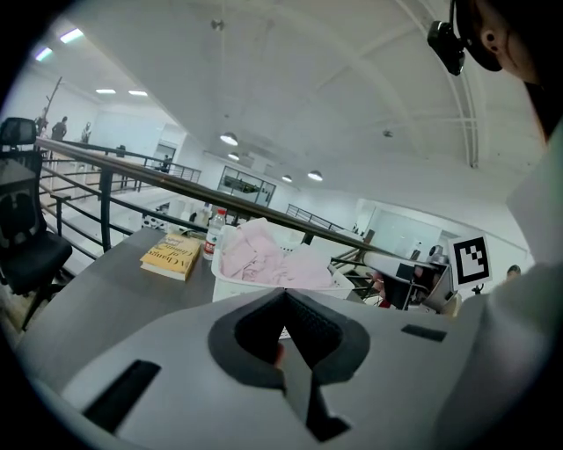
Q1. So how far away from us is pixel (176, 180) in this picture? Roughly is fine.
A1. 0.6 m

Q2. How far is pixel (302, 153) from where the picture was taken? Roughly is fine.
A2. 4.6 m

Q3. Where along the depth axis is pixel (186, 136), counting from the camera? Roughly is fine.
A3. 3.5 m

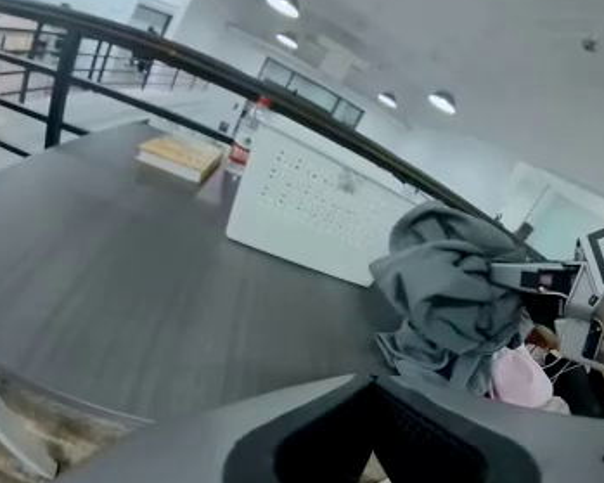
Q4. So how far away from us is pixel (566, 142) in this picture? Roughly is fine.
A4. 2.4 m

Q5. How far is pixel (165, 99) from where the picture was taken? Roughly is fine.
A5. 4.5 m

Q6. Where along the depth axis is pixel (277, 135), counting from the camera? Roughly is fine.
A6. 0.4 m

